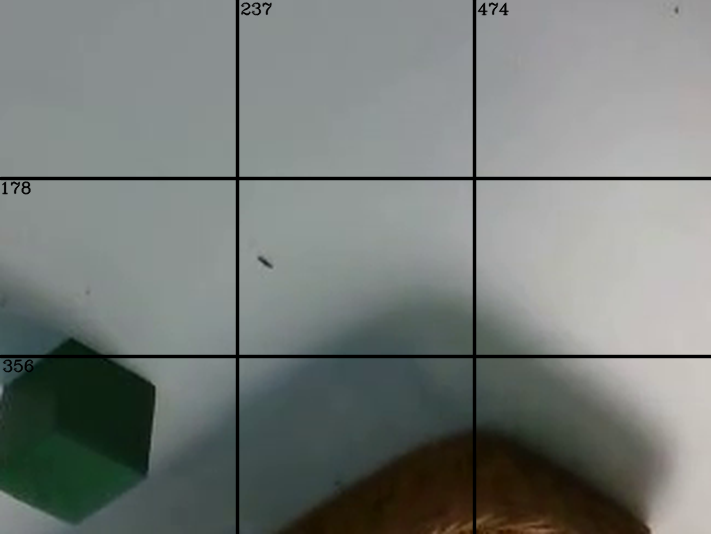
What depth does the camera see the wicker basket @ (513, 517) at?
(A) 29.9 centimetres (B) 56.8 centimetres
B
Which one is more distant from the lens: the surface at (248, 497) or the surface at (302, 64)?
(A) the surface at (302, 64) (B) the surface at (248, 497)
B
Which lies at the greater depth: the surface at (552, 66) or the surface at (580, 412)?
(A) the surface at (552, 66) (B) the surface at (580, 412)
B
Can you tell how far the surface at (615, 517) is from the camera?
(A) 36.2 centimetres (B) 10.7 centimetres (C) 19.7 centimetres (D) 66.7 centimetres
D
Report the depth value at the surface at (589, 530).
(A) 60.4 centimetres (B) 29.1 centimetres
A
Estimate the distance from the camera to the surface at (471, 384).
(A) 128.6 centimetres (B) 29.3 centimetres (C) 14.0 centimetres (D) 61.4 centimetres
D
